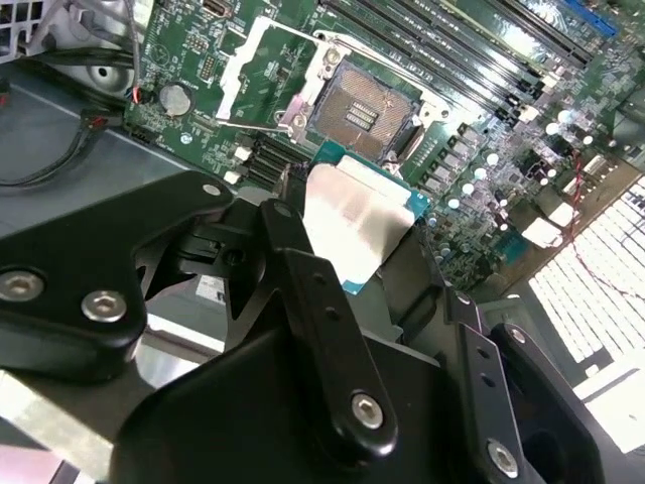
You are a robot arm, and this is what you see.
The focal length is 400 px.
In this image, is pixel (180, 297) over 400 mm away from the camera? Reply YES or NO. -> NO
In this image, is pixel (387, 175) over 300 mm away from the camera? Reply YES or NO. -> NO
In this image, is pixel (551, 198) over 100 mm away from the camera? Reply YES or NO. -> YES
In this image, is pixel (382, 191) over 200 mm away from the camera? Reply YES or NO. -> NO
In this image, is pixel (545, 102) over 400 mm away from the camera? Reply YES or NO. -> NO
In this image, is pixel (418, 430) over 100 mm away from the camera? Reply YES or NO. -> NO
